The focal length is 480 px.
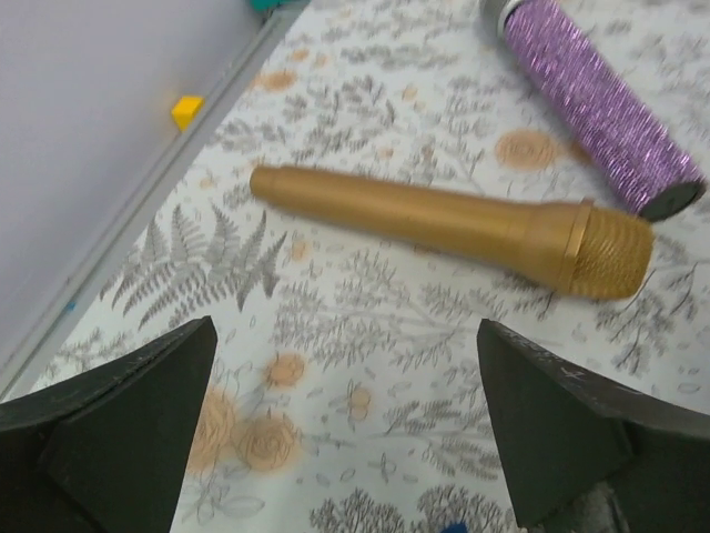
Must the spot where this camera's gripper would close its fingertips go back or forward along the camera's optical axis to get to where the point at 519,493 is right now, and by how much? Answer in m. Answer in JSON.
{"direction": "back", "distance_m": 0.038}

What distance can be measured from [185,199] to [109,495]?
0.295 m

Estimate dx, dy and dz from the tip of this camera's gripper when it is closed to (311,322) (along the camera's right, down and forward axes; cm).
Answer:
(-2.1, 1.2, 12.4)

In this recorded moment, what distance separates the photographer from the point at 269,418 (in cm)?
24.5

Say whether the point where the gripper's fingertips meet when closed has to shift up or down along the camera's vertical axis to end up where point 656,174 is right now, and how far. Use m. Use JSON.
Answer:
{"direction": "up", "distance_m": 0.068}

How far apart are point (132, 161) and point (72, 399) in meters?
0.406

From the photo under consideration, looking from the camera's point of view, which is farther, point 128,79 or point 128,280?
point 128,79

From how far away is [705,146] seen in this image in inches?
11.45

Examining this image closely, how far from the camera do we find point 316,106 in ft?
1.272

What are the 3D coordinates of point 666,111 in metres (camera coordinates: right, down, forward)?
(0.204, -0.101, 0.313)

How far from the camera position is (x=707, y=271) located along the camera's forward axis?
246 millimetres

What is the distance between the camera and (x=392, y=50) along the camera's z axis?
0.412 meters

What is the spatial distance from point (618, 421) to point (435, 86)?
0.342 metres

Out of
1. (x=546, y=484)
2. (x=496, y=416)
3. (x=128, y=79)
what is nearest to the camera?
(x=546, y=484)

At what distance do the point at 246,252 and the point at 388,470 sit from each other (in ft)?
0.538

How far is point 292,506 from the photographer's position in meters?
0.219

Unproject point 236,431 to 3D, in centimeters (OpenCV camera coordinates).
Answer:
(-6.1, 8.5, 24.5)

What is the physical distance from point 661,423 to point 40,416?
96mm

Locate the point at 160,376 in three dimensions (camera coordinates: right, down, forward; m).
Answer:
(-0.044, 0.025, 0.108)

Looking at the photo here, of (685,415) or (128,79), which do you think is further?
(128,79)

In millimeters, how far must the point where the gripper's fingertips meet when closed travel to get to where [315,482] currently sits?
111

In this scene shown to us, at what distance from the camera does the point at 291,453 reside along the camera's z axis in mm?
233

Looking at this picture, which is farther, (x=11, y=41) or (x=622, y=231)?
(x=11, y=41)

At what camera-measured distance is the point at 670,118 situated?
309 millimetres

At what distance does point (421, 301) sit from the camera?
267 millimetres

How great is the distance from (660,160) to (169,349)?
0.255 m

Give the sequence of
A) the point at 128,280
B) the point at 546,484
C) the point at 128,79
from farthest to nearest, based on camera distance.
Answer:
the point at 128,79 > the point at 128,280 > the point at 546,484
